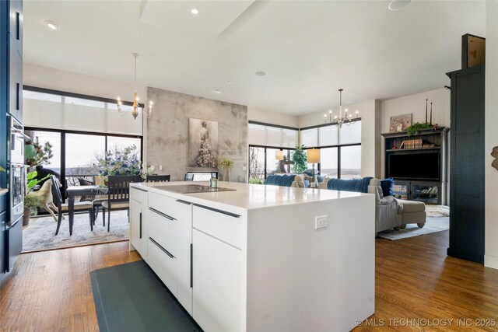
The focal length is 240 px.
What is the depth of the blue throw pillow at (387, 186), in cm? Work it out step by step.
Edges: (387, 178), (387, 196)
True size ≈ 30.5 cm
Size in the image = 196 − 178 = 18 px
Distance from the camera = focal length × true size ÷ size in the image = 240 × 30.5 ÷ 18 = 406.7 cm
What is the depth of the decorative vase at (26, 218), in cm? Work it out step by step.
Edges: (27, 207), (24, 226)
True size ≈ 34.7 cm
Size in the image = √((27 − 24)² + (226 − 207)²) = 19 px
Distance from the camera = focal length × true size ÷ size in the image = 240 × 34.7 ÷ 19 = 438.3 cm
